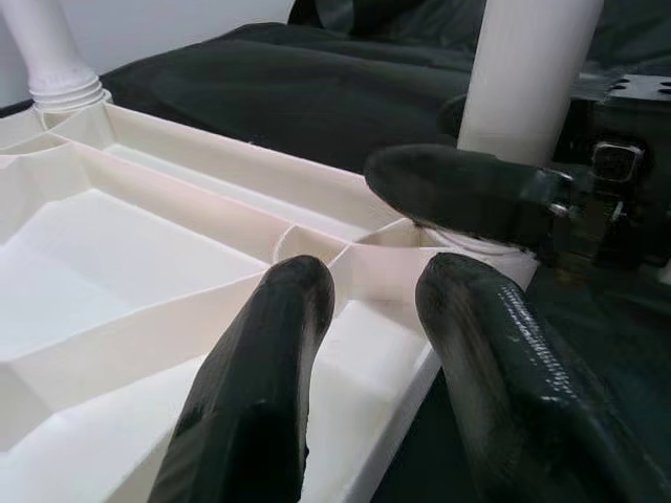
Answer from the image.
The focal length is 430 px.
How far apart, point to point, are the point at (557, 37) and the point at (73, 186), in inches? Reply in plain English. The segment joining the point at (557, 37) and the point at (73, 186) has a length of 10.8 in.
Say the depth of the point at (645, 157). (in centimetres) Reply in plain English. The z-distance from the camera to the point at (645, 157) is 11.4 cm.
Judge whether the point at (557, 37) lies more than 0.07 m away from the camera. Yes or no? yes
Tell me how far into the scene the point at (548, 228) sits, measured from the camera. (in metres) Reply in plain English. From where the picture was taken, the point at (548, 228) is about 0.122 m away.
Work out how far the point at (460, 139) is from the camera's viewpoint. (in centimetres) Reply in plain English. The point at (460, 139) lies at roughly 17.5 cm from the camera.
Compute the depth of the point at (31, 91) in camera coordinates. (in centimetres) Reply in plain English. The estimated depth of the point at (31, 91) from the camera is 30.3 cm.
